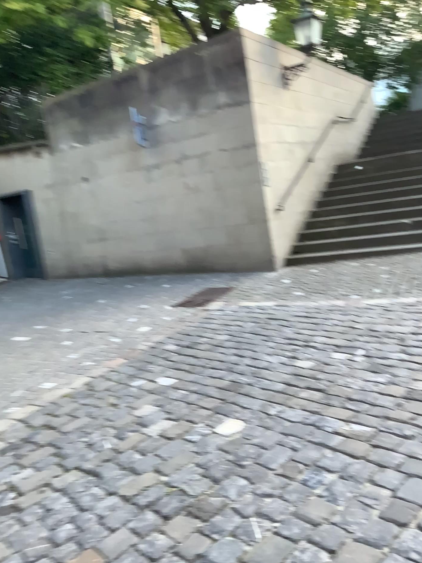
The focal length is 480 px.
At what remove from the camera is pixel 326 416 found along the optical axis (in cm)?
263

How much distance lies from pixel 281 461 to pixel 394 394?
0.88 meters

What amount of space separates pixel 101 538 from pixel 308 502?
2.82 ft

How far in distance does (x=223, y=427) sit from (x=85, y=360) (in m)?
2.07

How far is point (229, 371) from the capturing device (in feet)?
11.8

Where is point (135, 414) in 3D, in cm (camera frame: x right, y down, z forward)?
(-49, 85, 309)

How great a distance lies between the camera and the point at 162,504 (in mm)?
2112

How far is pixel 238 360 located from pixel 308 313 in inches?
48.4

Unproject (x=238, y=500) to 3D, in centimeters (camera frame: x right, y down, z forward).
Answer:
(12, 93, 205)

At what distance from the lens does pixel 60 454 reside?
272cm

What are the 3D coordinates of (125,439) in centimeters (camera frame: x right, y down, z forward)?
(-49, 91, 277)

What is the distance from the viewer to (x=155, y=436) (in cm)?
274

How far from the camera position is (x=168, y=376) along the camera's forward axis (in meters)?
3.70

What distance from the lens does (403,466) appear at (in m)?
2.11

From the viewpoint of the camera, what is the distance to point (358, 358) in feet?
11.1

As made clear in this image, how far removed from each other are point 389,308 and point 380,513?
9.38ft

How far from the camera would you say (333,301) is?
498 cm

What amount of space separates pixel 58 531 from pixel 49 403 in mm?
1575
